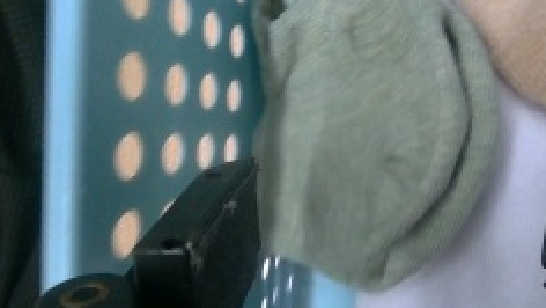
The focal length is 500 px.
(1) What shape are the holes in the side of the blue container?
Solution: round to oval
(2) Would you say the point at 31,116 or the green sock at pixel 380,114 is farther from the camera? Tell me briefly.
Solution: Farther: the point at 31,116
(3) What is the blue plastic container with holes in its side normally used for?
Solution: holding laundry or other household items
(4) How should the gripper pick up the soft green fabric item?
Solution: pinch a fold of the fabric and lift
